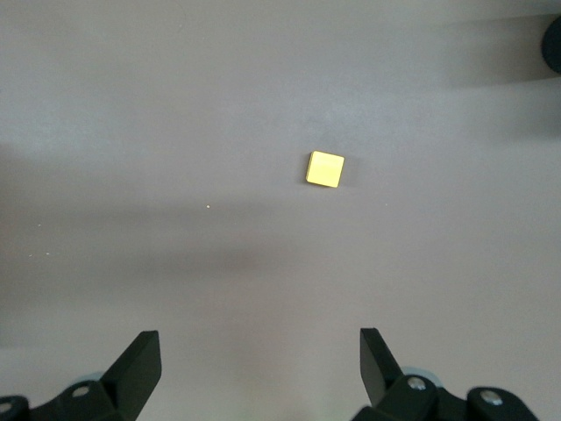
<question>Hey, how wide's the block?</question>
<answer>The estimated width of the block is 0.058 m.</answer>
